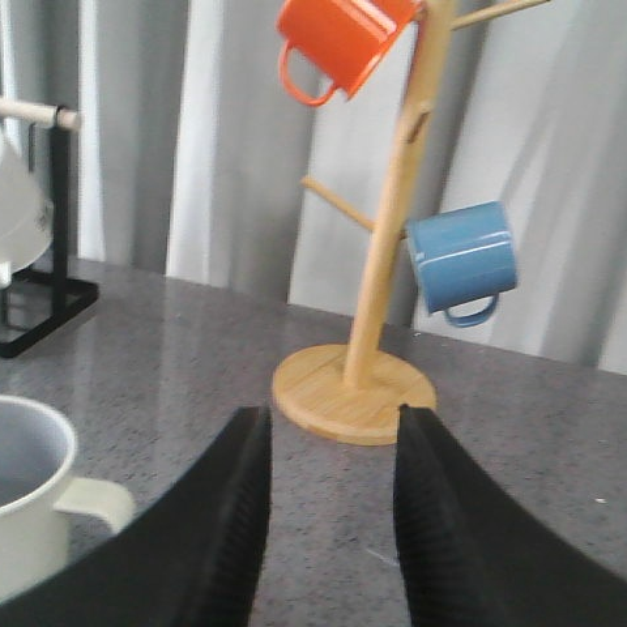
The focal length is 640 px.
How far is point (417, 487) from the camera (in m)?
0.10
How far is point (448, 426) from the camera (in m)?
0.50
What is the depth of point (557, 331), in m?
0.64
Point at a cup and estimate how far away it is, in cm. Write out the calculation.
Pixel: (460, 248)
Opposite edges: (417, 279), (513, 255)
Size in the image = sqrt((513 - 417)**2 + (279 - 255)**2) = 99 px
Real size ~ 6.8 cm
Depth = focal length * real size / size in the image = 640 * 6.8 / 99 = 44.0 cm
